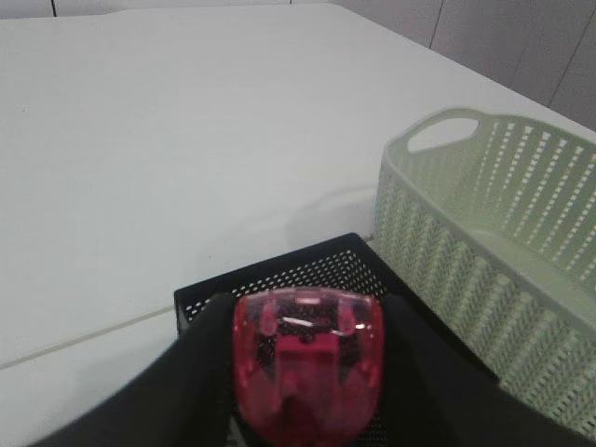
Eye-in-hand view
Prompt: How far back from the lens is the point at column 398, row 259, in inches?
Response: 10 in

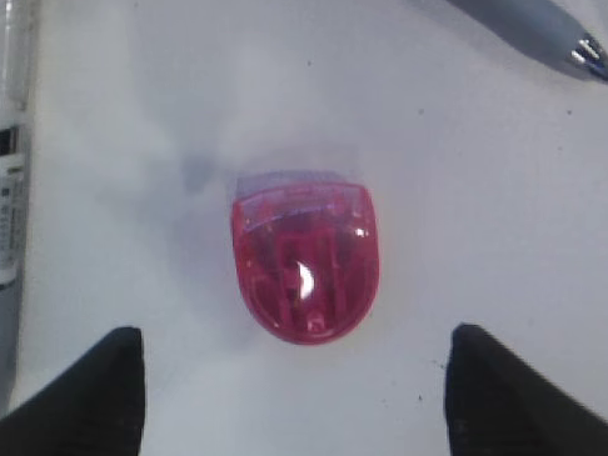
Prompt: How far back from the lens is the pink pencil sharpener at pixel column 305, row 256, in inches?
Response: 6 in

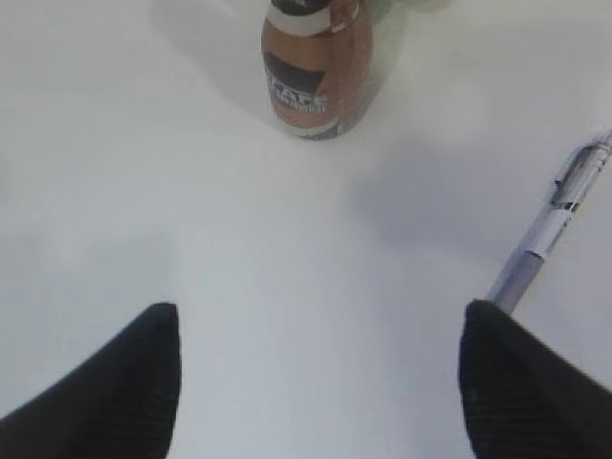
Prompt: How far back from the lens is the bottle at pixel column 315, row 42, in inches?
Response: 10 in

